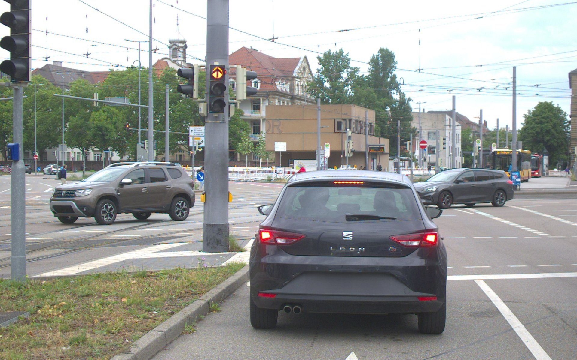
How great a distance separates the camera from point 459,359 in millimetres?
8042

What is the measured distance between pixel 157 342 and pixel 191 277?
4.51 meters

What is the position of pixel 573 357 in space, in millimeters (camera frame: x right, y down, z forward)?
(2313, 1449, 8297)

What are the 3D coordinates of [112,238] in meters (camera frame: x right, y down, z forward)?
(-3.59, 1.29, 21.31)

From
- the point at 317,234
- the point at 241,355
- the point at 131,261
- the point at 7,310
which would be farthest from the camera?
the point at 131,261

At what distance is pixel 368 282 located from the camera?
8492 millimetres

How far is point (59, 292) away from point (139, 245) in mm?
8545

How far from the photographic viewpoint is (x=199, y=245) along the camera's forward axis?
19.1 metres

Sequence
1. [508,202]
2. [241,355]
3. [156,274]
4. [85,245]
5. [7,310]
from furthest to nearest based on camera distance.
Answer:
1. [508,202]
2. [85,245]
3. [156,274]
4. [7,310]
5. [241,355]

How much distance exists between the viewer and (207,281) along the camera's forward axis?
1199 cm

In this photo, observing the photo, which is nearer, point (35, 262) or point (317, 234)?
point (317, 234)

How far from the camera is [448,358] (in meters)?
8.23

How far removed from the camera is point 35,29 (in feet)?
37.3

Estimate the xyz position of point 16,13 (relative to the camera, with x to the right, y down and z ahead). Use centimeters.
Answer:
(-302, -181, 1154)

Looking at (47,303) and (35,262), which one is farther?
(35,262)

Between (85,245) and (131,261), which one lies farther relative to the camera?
(85,245)

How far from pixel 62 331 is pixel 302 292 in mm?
2002

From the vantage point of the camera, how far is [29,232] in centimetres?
2348

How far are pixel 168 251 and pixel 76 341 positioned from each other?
9.68m

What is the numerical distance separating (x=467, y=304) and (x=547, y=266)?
5.21 meters

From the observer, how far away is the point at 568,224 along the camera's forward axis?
28.0m

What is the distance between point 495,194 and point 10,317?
30517 millimetres

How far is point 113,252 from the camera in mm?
17920
